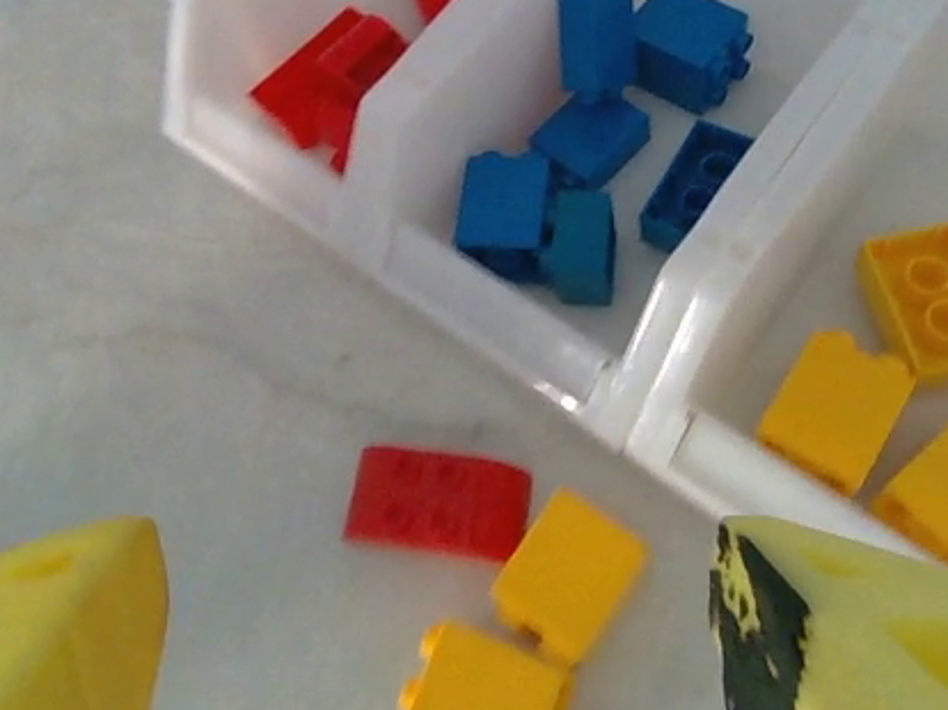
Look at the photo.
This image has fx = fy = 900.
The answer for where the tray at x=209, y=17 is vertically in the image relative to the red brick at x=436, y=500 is up.
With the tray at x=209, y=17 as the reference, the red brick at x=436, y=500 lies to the right in the picture.
